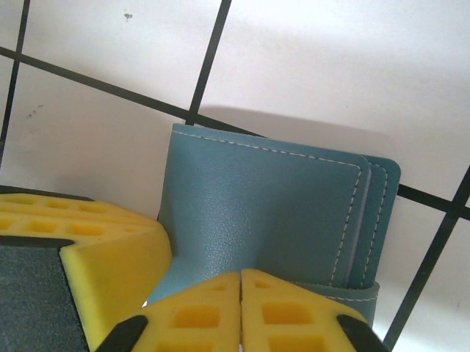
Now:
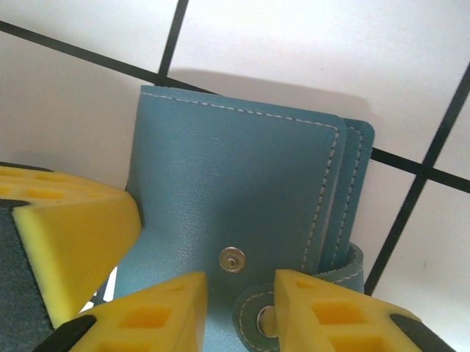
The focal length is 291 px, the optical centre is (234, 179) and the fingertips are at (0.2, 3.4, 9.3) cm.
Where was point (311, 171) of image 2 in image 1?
[334, 207]
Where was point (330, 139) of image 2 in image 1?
[353, 178]
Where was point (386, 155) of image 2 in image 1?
[415, 192]
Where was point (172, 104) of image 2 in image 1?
[201, 142]
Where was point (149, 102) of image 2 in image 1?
[180, 140]
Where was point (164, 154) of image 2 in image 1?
[194, 188]
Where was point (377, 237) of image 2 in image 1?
[406, 275]
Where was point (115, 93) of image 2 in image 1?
[150, 128]
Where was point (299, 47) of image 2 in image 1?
[323, 85]
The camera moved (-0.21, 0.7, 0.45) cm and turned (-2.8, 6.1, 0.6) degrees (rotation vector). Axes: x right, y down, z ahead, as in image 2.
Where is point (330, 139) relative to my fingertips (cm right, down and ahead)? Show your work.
In image 1: (353, 178)
Lens distortion: small
With the camera's turn undone = (353, 178) rotated by (2.8, -6.1, -0.6) degrees = (318, 163)
Shift in y = 163 − 139 = 24 px
Pixels from centre = 163 − 179 = -16 px
Depth = (focal length × move down − pixels from centre × move ahead) / shift = (291 × 0.7 − (-16) × 0.45) / 24 = (203.7 − (-7.2)) / 24 = 210.9 / 24 = 8.8 cm
Right of the camera = (x − centre x) × depth / focal length = (330 − 234) × 8.8 / 291 = 2.9 cm
Down from the camera = (y − centre y) × depth / focal length = (139 − 179) × 8.8 / 291 = -1.2 cm
From the fingertips = (right, down, depth) − fingertips = (2.9, -1.2, 8.8) − (0.2, 3.4, 9.3) = (2.7, -4.6, -0.5) cm
Between the fingers? no
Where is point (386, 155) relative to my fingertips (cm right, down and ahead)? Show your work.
In image 1: (415, 192)
Lens distortion: small
With the camera's turn undone = (415, 192) rotated by (2.8, -6.1, -0.6) degrees = (374, 176)
Shift in y = 176 − 155 = 21 px
Pixels from centre = 176 − 179 = -3 px
Depth = (focal length × move down − pixels from centre × move ahead) / shift = (291 × 0.7 − (-3) × 0.45) / 21 = (203.7 − (-1.35)) / 21 = 205.05 / 21 = 9.8 cm
Right of the camera = (x − centre x) × depth / focal length = (386 − 234) × 9.8 / 291 = 5.1 cm
Down from the camera = (y − centre y) × depth / focal length = (155 − 179) × 9.8 / 291 = -0.8 cm
From the fingertips = (right, down, depth) − fingertips = (5.1, -0.8, 9.8) − (0.2, 3.4, 9.3) = (4.9, -4.2, 0.5) cm
Between the fingers? no
